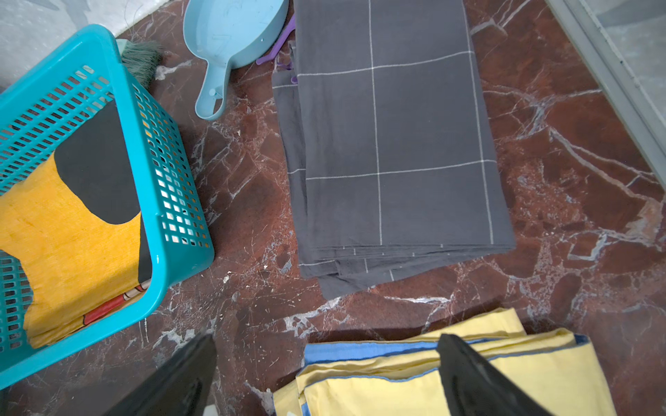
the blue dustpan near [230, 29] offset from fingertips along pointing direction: 0.317 metres
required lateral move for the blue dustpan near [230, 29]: left
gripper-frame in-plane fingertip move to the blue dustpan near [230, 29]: left by 0.132 metres and up by 0.149 metres
